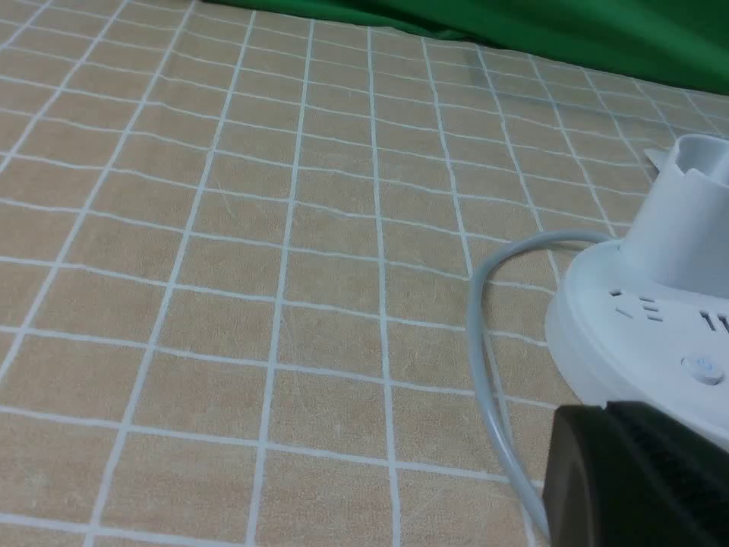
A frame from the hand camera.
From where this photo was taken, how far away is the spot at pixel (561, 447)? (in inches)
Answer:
Around 4.4 inches
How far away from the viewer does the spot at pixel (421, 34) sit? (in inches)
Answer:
Around 25.0 inches
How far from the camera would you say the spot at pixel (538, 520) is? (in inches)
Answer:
Around 9.9 inches
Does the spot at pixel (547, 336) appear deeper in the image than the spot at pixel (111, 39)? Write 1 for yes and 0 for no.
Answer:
0
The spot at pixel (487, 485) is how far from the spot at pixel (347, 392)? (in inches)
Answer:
Around 2.6 inches
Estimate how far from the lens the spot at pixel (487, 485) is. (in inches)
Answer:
Around 10.3 inches
